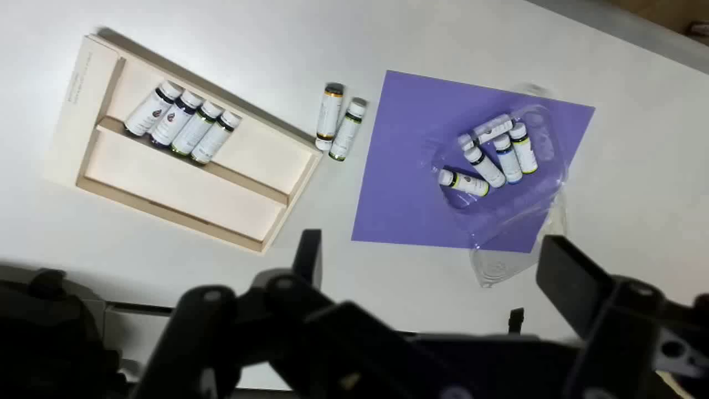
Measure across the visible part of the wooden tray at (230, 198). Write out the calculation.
Real size ≈ 19.0 cm
Edges: (160, 217), (208, 82)
Size in the image = √((208 − 160)² + (217 − 82)²) = 143 px
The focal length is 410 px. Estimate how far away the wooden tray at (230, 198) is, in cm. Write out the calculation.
Depth = focal length × real size / size in the image = 410 × 19.0 / 143 = 54.5 cm
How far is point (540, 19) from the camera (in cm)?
53.0
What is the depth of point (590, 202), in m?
0.692
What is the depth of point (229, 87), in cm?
49.8
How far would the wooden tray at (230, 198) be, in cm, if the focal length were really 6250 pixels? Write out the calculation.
Depth = focal length × real size / size in the image = 6250 × 19.0 / 143 = 830.4 cm
